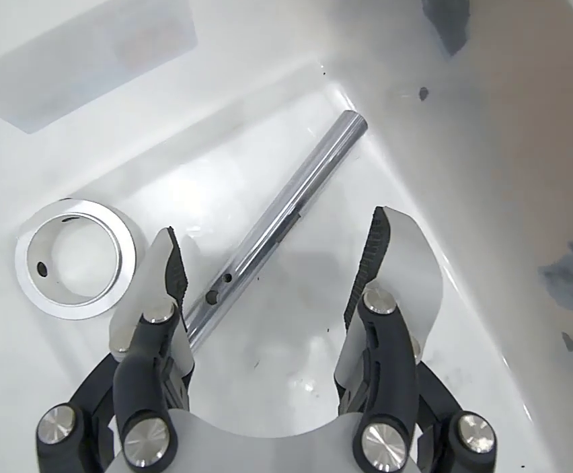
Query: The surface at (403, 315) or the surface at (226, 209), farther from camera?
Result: the surface at (226, 209)
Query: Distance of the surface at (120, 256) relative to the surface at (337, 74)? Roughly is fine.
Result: 126 millimeters
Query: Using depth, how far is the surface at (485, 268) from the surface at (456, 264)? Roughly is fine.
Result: 16 millimeters
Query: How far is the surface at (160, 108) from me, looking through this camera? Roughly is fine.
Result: 145 millimeters
